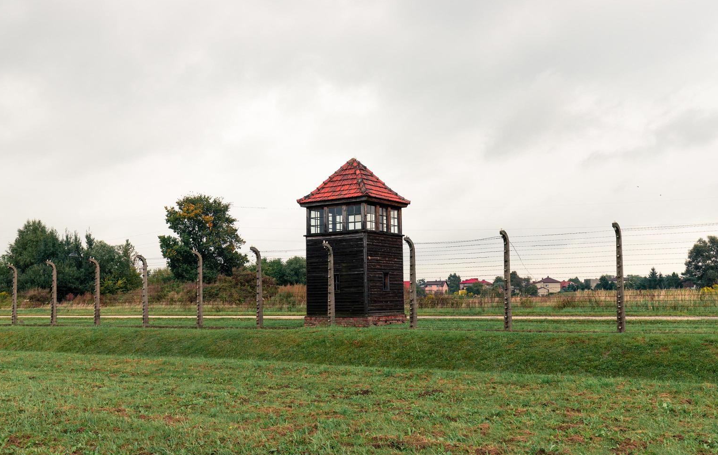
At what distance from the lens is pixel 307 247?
29.8 metres

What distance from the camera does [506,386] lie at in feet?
37.6

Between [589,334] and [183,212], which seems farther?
[183,212]

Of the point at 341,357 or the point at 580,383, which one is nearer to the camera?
the point at 580,383

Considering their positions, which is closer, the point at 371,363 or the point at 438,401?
the point at 438,401

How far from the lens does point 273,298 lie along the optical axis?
151ft

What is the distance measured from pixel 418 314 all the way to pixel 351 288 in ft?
24.8

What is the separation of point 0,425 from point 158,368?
630 centimetres

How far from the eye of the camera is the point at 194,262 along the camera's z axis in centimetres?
6644

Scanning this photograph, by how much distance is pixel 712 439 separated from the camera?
7.27 m

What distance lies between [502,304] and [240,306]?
22.8m

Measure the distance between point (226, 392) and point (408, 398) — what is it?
3.32 m

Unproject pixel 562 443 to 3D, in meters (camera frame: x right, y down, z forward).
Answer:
(2.37, 2.51, 7.20)

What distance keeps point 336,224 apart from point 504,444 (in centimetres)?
2249

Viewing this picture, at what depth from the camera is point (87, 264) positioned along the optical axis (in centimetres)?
7025

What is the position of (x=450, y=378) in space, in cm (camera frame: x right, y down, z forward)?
(186, 309, 1265)

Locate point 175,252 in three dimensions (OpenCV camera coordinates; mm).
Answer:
(-19250, 2667, 65205)

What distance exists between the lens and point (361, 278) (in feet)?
93.9

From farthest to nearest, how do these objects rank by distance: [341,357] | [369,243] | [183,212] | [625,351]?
[183,212], [369,243], [341,357], [625,351]

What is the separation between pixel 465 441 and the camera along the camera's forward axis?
737 centimetres

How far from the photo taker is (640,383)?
11389 mm

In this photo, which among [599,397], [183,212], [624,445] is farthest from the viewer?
[183,212]

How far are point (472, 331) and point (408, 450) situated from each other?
34.7 feet
